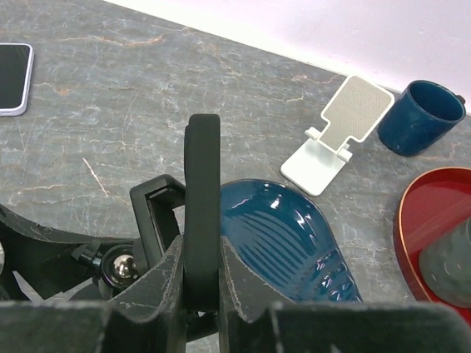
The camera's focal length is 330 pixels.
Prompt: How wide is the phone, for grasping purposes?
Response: 1.2 cm

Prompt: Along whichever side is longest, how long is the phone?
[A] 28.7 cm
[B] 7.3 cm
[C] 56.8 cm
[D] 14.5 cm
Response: B

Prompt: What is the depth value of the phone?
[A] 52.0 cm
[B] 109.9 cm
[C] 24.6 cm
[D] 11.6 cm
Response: D

